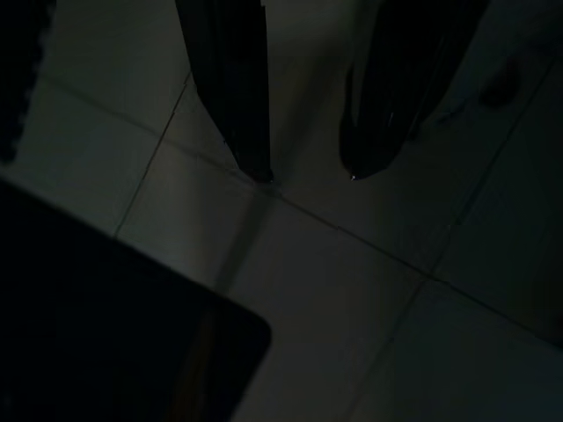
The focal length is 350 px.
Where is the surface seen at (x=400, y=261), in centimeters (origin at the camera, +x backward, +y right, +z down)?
(-65.0, 22.2, 8.3)

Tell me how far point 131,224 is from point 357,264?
447mm

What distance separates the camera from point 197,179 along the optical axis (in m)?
0.668

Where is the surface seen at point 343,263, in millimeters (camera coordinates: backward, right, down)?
(-658, 116, 87)

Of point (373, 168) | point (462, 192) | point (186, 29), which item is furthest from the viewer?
point (462, 192)

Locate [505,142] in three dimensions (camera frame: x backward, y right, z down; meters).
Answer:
(-0.606, 0.392, -0.130)

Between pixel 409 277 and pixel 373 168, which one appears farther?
pixel 409 277

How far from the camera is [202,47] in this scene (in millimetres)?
66

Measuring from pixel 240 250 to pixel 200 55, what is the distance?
61.1 centimetres

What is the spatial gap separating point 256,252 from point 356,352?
0.892 ft

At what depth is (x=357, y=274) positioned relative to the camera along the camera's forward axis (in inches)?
25.86

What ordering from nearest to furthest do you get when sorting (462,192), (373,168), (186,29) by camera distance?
(186,29) → (373,168) → (462,192)

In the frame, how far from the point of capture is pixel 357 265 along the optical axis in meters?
0.656

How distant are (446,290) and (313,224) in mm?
277

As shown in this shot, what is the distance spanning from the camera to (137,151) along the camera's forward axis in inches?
27.02

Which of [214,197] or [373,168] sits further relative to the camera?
[214,197]

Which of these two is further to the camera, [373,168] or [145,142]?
[145,142]

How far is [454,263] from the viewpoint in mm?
639

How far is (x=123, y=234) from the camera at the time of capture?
693 millimetres

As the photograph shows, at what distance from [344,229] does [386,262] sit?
0.101 meters

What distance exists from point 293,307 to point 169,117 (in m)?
0.439

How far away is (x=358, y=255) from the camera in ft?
2.145

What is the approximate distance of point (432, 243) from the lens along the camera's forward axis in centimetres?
63.8
